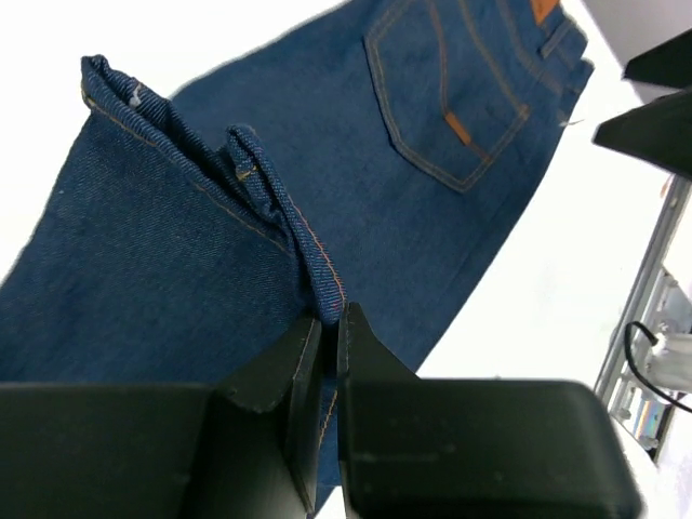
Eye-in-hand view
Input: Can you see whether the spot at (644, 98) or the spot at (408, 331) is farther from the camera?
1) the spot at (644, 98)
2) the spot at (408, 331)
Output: 1) the spot at (644, 98)
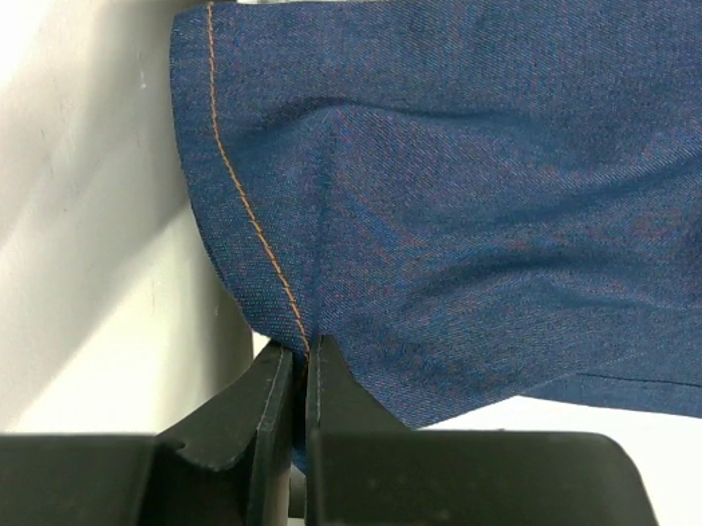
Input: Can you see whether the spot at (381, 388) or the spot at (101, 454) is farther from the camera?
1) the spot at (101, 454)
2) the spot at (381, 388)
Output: 2) the spot at (381, 388)
